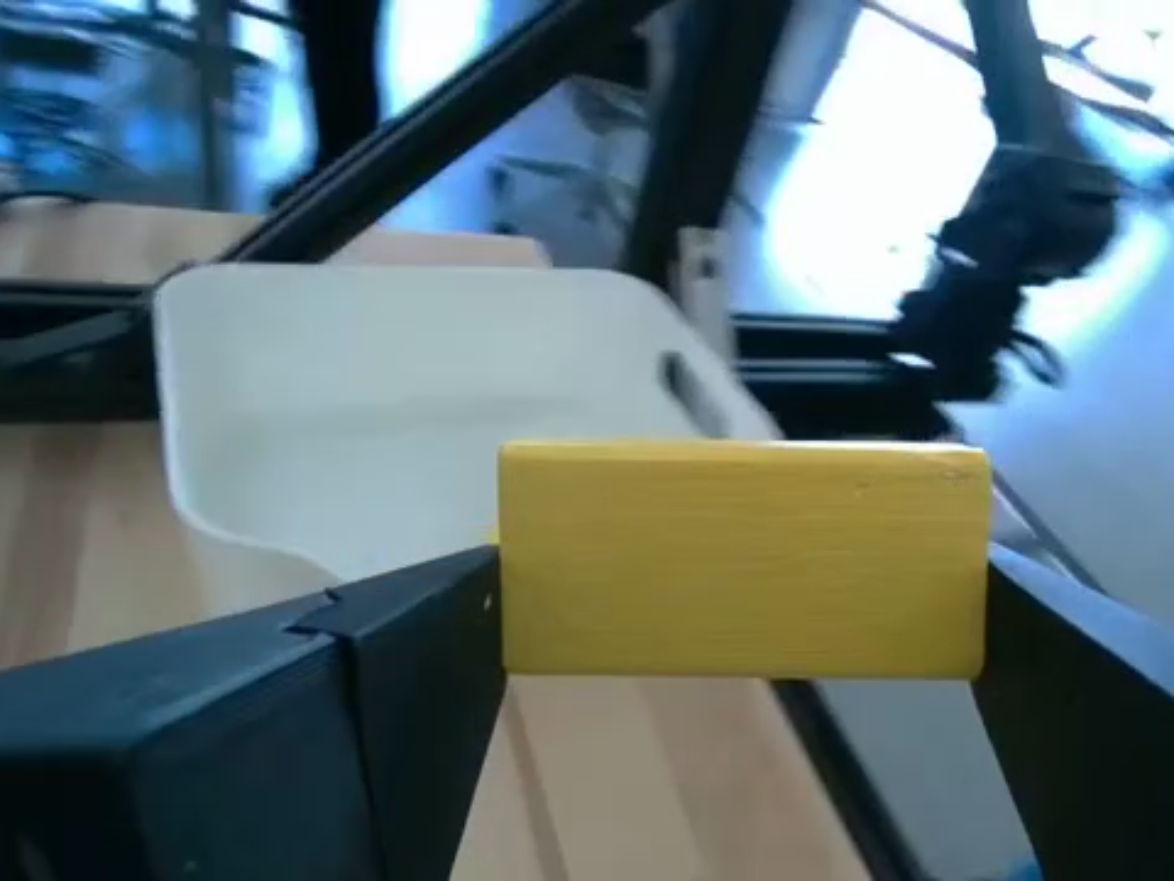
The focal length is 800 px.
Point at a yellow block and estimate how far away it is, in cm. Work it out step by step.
Position in the image: (712, 559)
Edges: (503, 554), (985, 563)
Apparent size = sqrt((985 - 503)**2 + (563 - 554)**2) = 482 px
Physical size ~ 5.7 cm
Distance = focal length * physical size / apparent size = 800 * 5.7 / 482 = 9.5 cm
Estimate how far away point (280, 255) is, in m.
0.313
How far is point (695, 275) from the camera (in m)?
0.359
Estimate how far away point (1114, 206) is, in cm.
45.0
